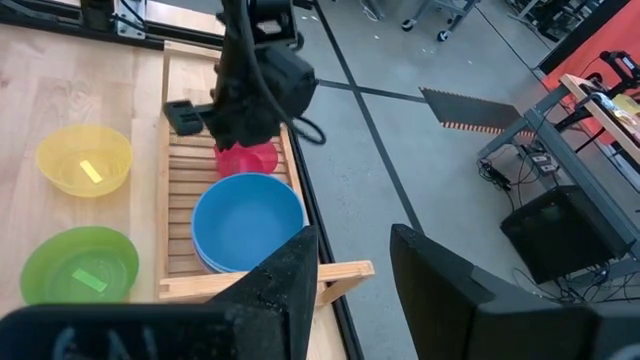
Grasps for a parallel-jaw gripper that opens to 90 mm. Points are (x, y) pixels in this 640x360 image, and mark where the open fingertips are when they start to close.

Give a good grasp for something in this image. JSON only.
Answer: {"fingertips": [[113, 160], [138, 157]]}

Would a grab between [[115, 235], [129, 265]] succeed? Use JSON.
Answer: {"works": false, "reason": "finger_hits_object"}

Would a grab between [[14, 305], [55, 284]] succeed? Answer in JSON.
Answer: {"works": true}

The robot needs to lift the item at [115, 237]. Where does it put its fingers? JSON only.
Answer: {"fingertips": [[94, 259], [102, 224]]}

